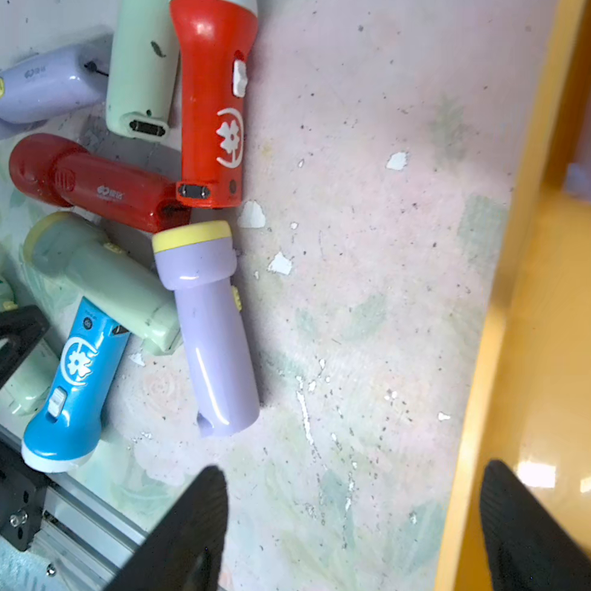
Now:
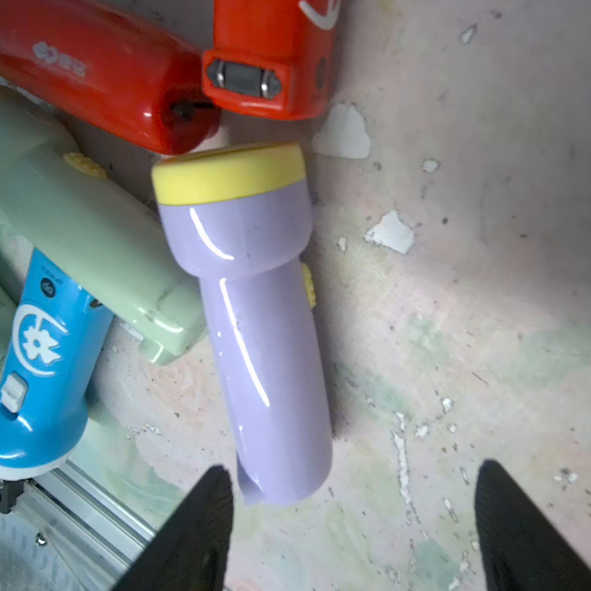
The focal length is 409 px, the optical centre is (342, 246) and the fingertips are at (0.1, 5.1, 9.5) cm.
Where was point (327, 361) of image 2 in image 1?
[253, 350]
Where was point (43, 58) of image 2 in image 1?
[101, 193]
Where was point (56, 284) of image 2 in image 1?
[93, 320]
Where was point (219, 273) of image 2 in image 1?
[185, 285]
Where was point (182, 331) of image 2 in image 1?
[166, 333]
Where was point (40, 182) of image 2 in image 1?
[89, 257]
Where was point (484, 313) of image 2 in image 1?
[331, 300]
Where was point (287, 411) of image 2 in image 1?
[227, 368]
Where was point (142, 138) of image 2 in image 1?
[148, 226]
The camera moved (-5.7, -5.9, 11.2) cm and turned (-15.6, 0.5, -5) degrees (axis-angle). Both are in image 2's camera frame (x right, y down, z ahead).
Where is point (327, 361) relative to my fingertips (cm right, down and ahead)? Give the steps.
Match in image 1: (253, 350)
Lens distortion: small
Corrected for the turn = (253, 350) rotated by (15.6, -0.5, 5) degrees = (248, 229)
Parallax in y = 229 - 361 = -132 px
Pixels from centre = 229 - 246 = -17 px
Depth = (focal length · move down - pixels from centre · move ahead) / parallax = (409 · (-5.9) - (-17) · 11.2) / (-132) = (-2413.1 - (-190.4)) / (-132) = -2222.7 / (-132) = 16.8 cm
Right of the camera ≈ -0.6 cm
Down from the camera ≈ 4.4 cm
From the fingertips = (right, down, depth) - fingertips = (-0.6, 4.4, 16.8) - (0.1, 5.1, 9.5) = (-0.7, -0.7, 7.3) cm
Is that point where the fingertips would close? no
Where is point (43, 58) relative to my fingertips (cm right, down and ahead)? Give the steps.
Match in image 1: (101, 193)
Lens distortion: small
Corrected for the turn = (101, 193) rotated by (15.6, -0.5, 5) degrees = (86, 48)
Parallax in x = 86 - 43 = 43 px
Pixels from centre = 86 - 342 = -256 px
Depth = (focal length · move right - pixels from centre · move ahead) / parallax = (409 · (-5.7) - (-256) · 11.2) / 43 = (-2331.3 - (-2867.2)) / 43 = 535.9 / 43 = 12.5 cm
Right of the camera ≈ -9.2 cm
Down from the camera ≈ -5.5 cm
From the fingertips = (right, down, depth) - fingertips = (-9.2, -5.5, 12.5) - (0.1, 5.1, 9.5) = (-9.3, -10.6, 3.0) cm
Is that point where the fingertips would close? no
